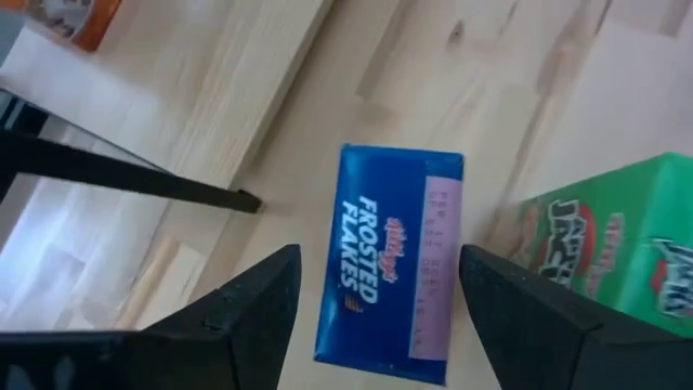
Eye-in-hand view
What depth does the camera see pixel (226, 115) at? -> Approx. 0.210 m
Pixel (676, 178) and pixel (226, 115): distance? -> Approx. 0.205 m
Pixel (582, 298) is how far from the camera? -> Approx. 0.070 m
